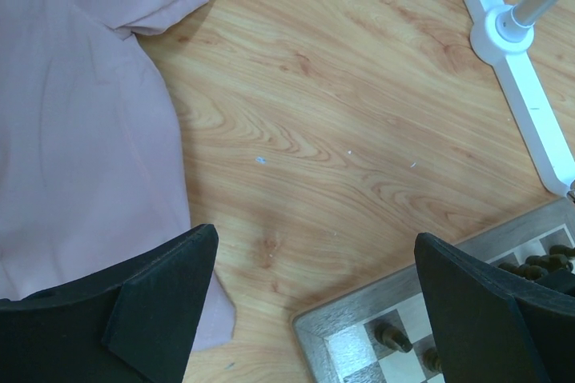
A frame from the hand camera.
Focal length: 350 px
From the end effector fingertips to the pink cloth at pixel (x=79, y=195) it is 6.7 in.
